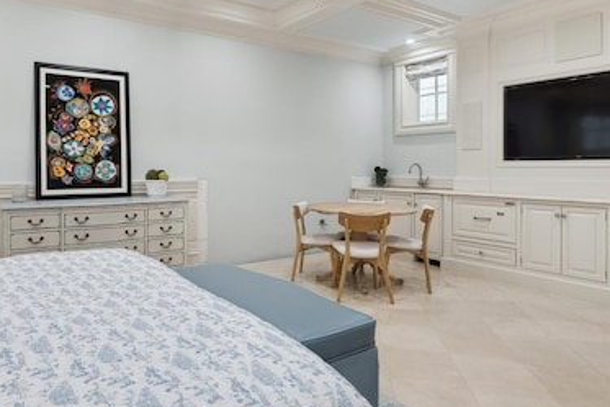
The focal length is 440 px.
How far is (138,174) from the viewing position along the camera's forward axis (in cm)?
403

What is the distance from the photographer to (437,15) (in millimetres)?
4719

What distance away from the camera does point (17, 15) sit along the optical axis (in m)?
3.26

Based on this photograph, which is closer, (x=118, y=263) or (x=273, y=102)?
(x=118, y=263)

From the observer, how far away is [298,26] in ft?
15.4

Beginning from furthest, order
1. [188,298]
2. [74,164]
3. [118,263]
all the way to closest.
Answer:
[74,164], [118,263], [188,298]

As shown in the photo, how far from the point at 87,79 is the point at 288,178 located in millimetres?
2546

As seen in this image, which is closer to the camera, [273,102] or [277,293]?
[277,293]

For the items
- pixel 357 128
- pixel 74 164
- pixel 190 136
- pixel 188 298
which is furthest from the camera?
pixel 357 128

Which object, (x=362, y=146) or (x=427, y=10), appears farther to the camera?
(x=362, y=146)

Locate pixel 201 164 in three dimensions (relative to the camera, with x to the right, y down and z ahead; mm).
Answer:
(-1113, -421, 4500)

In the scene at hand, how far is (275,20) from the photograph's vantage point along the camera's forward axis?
4718 millimetres

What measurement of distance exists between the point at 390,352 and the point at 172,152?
2731 millimetres

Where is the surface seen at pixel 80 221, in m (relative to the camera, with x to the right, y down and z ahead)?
(-1.73, 0.14, 3.17)

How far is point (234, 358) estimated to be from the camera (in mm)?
1073

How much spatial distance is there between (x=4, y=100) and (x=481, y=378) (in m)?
3.87

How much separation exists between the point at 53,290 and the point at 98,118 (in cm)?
258

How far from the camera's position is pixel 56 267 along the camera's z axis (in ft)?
6.07

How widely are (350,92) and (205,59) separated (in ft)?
7.10

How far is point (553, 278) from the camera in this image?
427cm

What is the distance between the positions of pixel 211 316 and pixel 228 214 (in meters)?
3.49

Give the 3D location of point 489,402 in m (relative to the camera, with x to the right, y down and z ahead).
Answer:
(0.85, 0.94, 2.30)

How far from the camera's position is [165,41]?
13.5 ft
